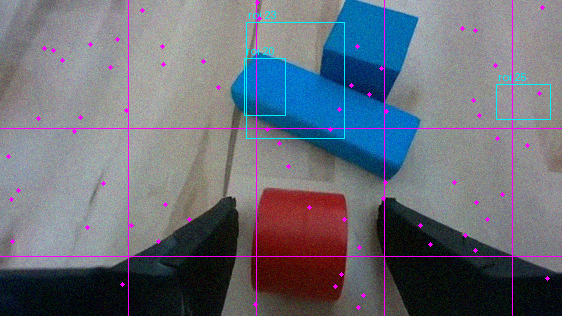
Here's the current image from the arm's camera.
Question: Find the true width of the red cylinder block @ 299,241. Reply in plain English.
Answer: Somewhere near 0.029 m.

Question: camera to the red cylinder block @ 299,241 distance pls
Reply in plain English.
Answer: Roughly 0.088 m.

